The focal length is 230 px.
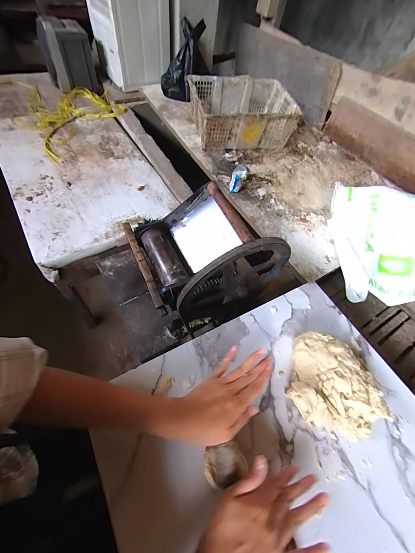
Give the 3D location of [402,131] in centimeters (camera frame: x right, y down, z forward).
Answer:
(89.9, -67.0, 107.7)

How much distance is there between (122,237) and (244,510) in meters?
0.773

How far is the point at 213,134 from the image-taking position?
3.365 feet

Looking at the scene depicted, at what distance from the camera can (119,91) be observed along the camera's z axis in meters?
1.278

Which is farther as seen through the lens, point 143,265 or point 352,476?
point 143,265

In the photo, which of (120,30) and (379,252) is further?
(120,30)

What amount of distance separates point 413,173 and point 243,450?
4.429 feet

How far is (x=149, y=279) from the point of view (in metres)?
0.478

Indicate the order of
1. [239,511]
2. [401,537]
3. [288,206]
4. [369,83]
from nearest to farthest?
[239,511]
[401,537]
[288,206]
[369,83]

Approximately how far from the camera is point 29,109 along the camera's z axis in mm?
1145

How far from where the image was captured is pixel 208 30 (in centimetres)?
128.0

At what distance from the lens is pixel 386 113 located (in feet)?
3.561

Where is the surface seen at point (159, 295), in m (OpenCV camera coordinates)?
(-0.093, 0.036, 0.456)

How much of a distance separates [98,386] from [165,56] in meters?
1.643

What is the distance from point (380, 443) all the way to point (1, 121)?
5.525 feet

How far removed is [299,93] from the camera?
4.283 ft

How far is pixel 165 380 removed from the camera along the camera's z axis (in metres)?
0.381

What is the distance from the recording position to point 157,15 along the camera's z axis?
1.126 meters

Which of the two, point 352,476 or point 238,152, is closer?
point 352,476

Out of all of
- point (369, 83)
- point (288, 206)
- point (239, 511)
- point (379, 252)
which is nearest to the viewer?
point (239, 511)

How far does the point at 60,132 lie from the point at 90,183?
0.374 meters

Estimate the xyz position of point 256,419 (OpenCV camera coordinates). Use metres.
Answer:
(0.077, 0.222, 0.361)

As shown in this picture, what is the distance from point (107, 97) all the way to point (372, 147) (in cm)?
147.2
